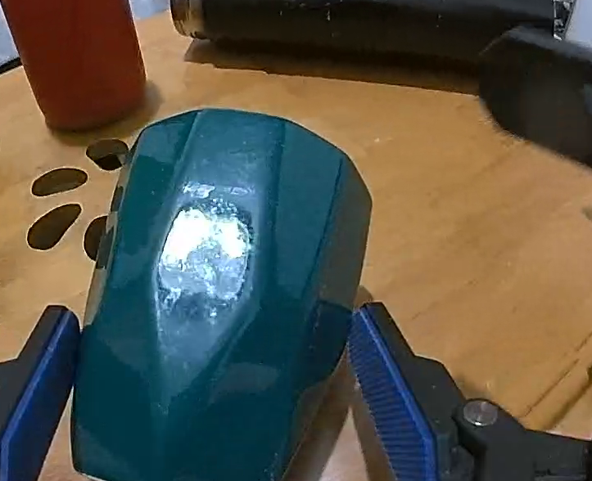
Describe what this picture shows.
A gripper with two fingers is around a shiny, faceted teal object on a wooden surface, with a red object and a dark cylindrical object behind it.
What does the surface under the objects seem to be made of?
It seems to be made of wood.
From this vantage point, how far off is the surface at (518,18)?
The range from the camera to the surface at (518,18) is 22.5 cm.
Let me know the depth of the teal cup near (222,349).
The z-distance from the camera to the teal cup near (222,349) is 9.8 cm.
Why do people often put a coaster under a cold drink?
A coaster keeps moisture from the drink from marking the furniture.
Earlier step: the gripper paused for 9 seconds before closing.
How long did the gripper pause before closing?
The gripper paused for 9 seconds.
What's the distance to the desk near (463,231) from the camera position?
The distance between the lens and the desk near (463,231) is 19.9 cm.
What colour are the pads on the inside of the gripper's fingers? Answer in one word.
Blue
